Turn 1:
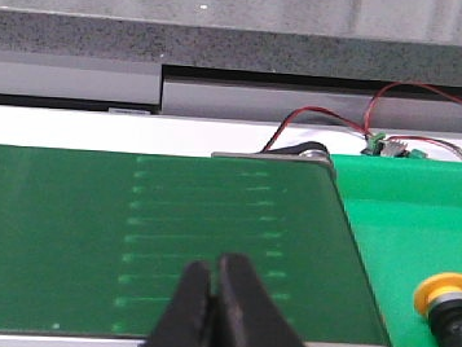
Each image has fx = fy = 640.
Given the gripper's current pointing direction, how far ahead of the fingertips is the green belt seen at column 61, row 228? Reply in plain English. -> For the fingertips to be even with the green belt seen at column 61, row 228, the arm must advance 192 mm.
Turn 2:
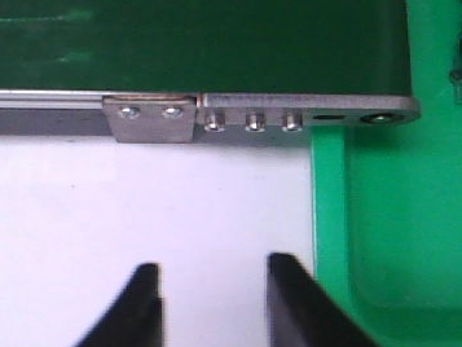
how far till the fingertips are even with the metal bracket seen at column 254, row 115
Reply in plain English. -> Measured along the approach axis, the fingertips are short of the metal bracket seen at column 254, row 115 by 121 mm.
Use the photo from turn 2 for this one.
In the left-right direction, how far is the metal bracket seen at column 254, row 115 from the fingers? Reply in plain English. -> For the fingers to line up with the metal bracket seen at column 254, row 115, the hand should shift 12 mm right.
